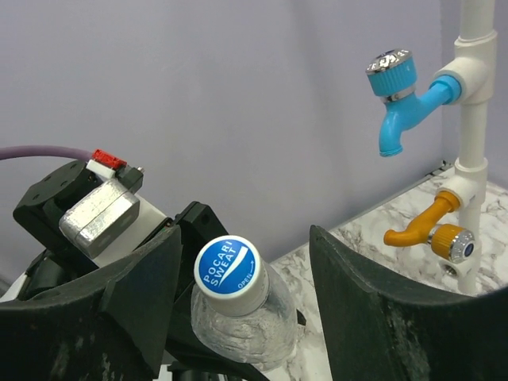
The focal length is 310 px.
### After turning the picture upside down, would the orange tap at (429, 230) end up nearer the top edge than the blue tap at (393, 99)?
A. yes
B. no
A

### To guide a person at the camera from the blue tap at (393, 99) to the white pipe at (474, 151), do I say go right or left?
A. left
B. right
B

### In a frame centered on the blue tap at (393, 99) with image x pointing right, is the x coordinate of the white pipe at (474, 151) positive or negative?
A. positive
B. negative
A

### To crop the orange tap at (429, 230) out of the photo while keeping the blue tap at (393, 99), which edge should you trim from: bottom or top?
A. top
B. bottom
B

